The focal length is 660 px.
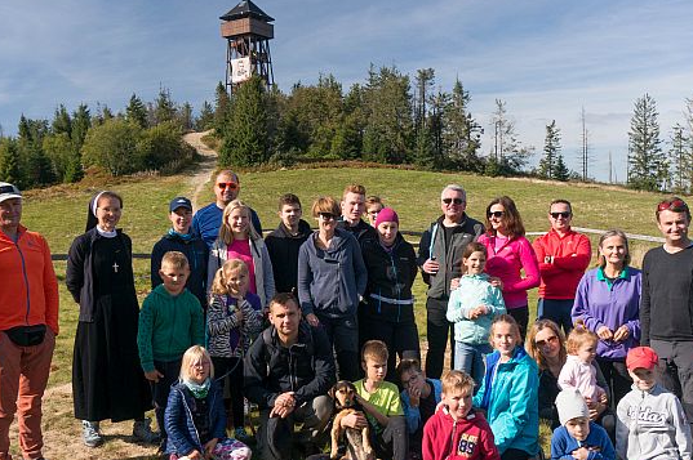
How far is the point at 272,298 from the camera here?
545 cm

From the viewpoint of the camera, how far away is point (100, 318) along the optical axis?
5.51m

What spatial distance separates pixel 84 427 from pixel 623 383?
459 cm

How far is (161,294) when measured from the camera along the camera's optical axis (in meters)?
5.37

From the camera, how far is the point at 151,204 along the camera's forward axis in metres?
36.1

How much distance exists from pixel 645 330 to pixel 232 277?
10.6ft

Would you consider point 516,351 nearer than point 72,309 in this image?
Yes

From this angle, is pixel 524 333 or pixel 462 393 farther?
pixel 524 333

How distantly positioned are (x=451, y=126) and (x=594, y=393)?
59.9 meters

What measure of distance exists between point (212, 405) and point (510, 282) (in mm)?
2713

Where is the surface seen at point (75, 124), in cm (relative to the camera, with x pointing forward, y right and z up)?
(6749, -2659, 1040)

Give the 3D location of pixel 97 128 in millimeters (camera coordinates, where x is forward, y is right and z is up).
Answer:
(55019, -19975, 8192)

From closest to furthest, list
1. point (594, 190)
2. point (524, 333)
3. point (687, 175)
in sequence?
point (524, 333) → point (594, 190) → point (687, 175)

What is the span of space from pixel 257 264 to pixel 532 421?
2602mm

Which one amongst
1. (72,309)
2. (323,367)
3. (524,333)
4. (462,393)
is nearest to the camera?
(462,393)

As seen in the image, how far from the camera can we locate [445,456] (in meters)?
4.09

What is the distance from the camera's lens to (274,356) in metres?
5.22

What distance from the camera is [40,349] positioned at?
5.04 m

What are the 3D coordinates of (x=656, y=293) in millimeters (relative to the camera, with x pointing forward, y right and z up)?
(4602, 2256, -461)

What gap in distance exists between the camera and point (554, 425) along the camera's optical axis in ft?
18.3

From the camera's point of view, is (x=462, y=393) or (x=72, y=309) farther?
(x=72, y=309)

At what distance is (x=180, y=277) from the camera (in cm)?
540

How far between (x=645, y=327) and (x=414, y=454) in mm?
1999
